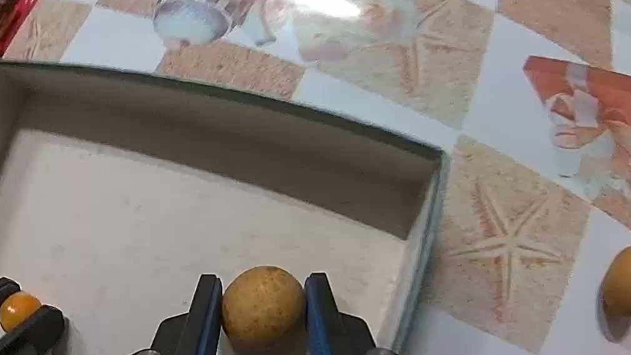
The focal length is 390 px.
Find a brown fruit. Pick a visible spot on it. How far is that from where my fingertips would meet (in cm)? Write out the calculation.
Where the fingertips would meet: pixel (263, 296), depth ~ 12.9 cm
Brown fruit: pixel (264, 300), depth ~ 10.8 cm
Forward = object depth - fingertip depth = 10.8 - 12.9 = -2.1 cm
Right of the fingertips ~ 0.0 cm
Down from the fingertips ~ -0.5 cm
Distance = sqrt(forward**2 + right**2 + down**2) = sqrt((-2.1)**2 + 0.0**2 + (-0.5)**2) = 2.2 cm
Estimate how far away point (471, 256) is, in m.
0.121
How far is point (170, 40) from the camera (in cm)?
16.9
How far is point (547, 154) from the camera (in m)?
0.120
